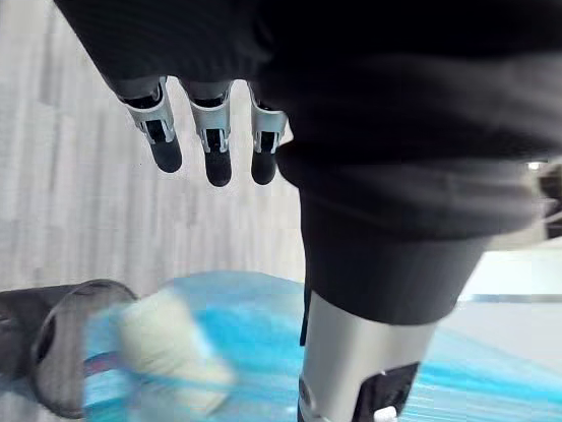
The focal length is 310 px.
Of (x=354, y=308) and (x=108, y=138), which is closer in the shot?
(x=354, y=308)

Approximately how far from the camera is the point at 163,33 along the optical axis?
0.06 m

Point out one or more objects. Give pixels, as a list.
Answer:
- small dark mesh bin (7, 345)
- bag (199, 304)

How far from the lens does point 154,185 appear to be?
0.92 metres

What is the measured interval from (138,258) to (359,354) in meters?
0.88

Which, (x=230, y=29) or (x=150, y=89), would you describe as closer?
(x=230, y=29)

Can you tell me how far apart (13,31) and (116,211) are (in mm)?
408

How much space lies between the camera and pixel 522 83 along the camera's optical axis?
46mm

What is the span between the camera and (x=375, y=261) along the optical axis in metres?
0.06

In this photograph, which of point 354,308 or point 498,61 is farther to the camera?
point 354,308

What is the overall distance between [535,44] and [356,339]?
2.36 inches

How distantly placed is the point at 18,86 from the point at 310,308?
0.79 meters

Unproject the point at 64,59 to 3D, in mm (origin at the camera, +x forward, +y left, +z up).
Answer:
(696, 482, 336)

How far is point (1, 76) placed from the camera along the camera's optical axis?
1.904ft

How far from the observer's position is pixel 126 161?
2.717 feet

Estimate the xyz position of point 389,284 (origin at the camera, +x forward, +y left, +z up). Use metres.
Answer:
(0.061, -0.022, -0.015)

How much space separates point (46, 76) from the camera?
657mm

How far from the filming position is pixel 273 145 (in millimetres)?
157
